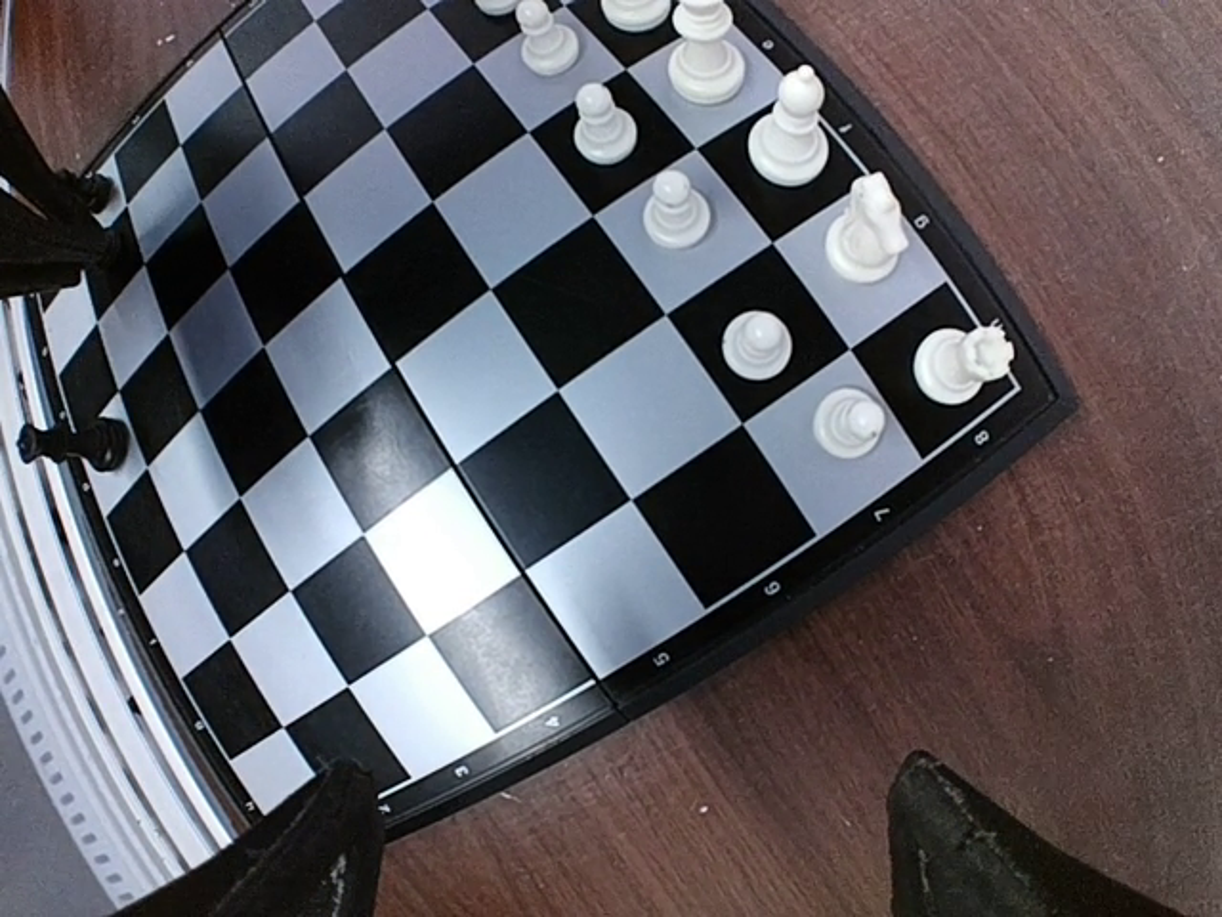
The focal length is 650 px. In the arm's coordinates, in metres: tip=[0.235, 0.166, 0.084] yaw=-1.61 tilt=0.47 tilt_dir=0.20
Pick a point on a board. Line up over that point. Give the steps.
Board: at (451, 501)
Going straight down, the gripper lands at: (660, 688)
Error right in the picture ≈ -0.051 m
Error up in the picture ≈ 0.047 m
Picture right, in the arm's axes = (cos(yaw), sin(yaw)) = (cos(-1.61), sin(-1.61)) = (-0.039, -0.999)
Picture up, in the arm's axes = (-sin(yaw), cos(yaw)) = (0.999, -0.039)
Move = error right * picture right + error up * picture up = -0.051 * (-0.039, -0.999) + 0.047 * (0.999, -0.039) = (0.049, 0.049) m
Goal = tip + move = (0.235, 0.166) + (0.049, 0.049) = (0.284, 0.215) m
Distance to move = sqrt(0.049^2 + 0.049^2) = 0.069 m
Lined up already (within 0.02 m)? 0.069 >= 0.02, so no
